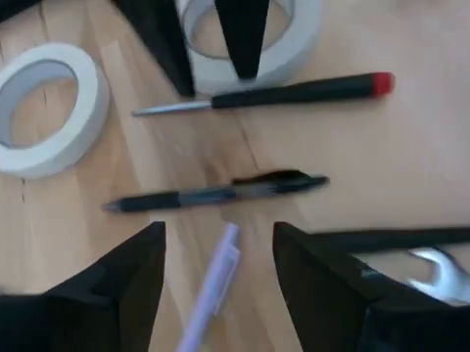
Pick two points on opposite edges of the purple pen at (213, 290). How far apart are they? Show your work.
Physical size ≈ 1.4 cm
Edges: (202, 286), (225, 295)
Size in pixels = √((225 − 202)² + (295 − 286)²) = 25 px
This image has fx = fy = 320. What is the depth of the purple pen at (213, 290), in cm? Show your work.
Distance from the camera = focal length × physical size / size in pixels = 320 × 1.4 / 25 = 17.9 cm
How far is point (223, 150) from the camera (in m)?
0.21
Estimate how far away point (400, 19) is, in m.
0.21
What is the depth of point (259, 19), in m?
0.15
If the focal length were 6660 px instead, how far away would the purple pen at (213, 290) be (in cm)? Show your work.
Distance from the camera = focal length × physical size / size in pixels = 6660 × 1.4 / 25 = 373.0 cm
